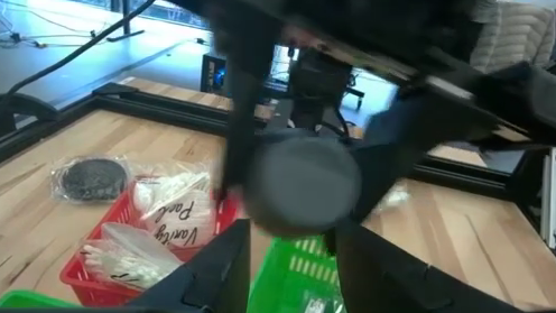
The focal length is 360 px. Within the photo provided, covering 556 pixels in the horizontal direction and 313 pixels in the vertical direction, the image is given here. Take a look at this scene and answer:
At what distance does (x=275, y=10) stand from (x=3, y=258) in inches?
13.75

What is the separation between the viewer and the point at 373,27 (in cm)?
13.4

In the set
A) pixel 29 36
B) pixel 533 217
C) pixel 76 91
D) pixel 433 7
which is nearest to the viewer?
pixel 433 7

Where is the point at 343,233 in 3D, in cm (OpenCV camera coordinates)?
(1.8, 2.1, 9.8)

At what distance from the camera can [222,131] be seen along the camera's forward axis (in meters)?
0.62

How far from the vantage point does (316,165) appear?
0.397ft

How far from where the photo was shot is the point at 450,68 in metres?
0.15

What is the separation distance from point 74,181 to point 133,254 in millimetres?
241

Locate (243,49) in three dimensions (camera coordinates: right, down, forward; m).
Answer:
(-0.012, -0.037, 0.129)

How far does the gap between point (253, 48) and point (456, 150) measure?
0.70 meters

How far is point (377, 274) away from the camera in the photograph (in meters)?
0.08

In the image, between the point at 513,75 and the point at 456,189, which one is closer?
the point at 513,75

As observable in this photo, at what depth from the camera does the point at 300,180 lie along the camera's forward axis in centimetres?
11.9

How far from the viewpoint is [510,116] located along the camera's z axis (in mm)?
140

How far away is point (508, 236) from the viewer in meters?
0.51

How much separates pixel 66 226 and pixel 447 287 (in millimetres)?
400

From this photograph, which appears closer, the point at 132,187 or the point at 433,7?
the point at 433,7

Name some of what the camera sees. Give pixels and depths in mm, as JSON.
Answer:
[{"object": "dark grey round disc", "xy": [296, 180], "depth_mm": 119}]
